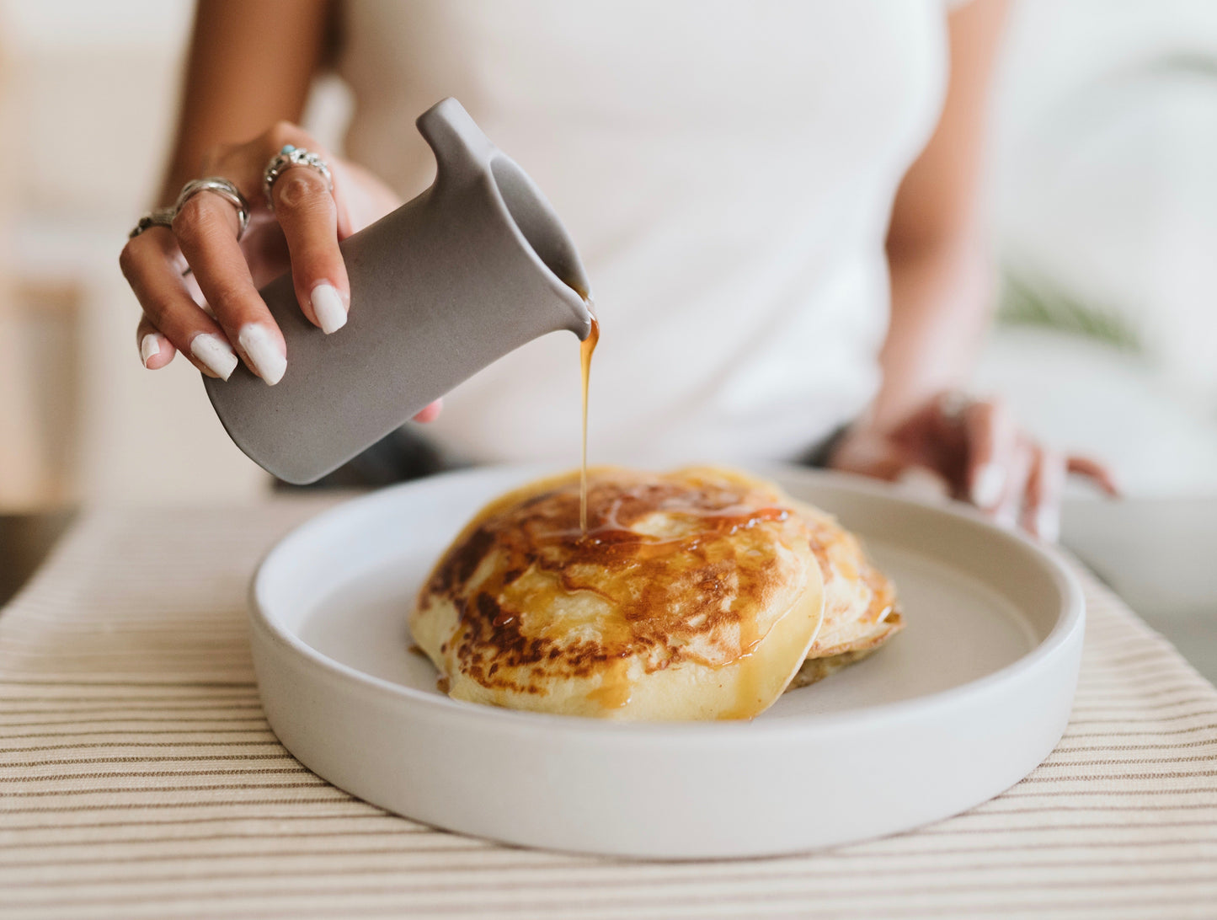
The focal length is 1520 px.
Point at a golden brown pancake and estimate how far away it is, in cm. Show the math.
Location: (626, 599)
Opposite edges: (410, 617), (819, 580)
Apparent span = √((819 - 410)² + (617 - 580)²) = 411 px
True span ≈ 11.7 cm
Depth = focal length · true span / apparent span = 1520 · 11.7 / 411 = 43.3 cm
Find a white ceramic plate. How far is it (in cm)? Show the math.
Location: (672, 772)
Opposite edges: (258, 681), (1067, 698)
Apparent span = √((1067 - 258)² + (698 - 681)²) = 809 px
True span ≈ 21.1 cm
Depth = focal length · true span / apparent span = 1520 · 21.1 / 809 = 39.6 cm
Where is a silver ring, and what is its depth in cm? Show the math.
Location: (223, 192)
Opposite edges: (185, 184), (248, 211)
Apparent span = √((248 - 185)² + (211 - 184)²) = 69 px
True span ≈ 2.1 cm
Depth = focal length · true span / apparent span = 1520 · 2.1 / 69 = 46.3 cm
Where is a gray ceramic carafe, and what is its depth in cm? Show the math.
Location: (413, 311)
Opposite edges: (252, 457), (541, 194)
Apparent span = √((541 - 252)² + (457 - 194)²) = 391 px
True span ≈ 10.6 cm
Depth = focal length · true span / apparent span = 1520 · 10.6 / 391 = 41.2 cm
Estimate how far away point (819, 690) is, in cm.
45.0
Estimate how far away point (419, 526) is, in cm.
58.4
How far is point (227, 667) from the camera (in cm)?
48.9
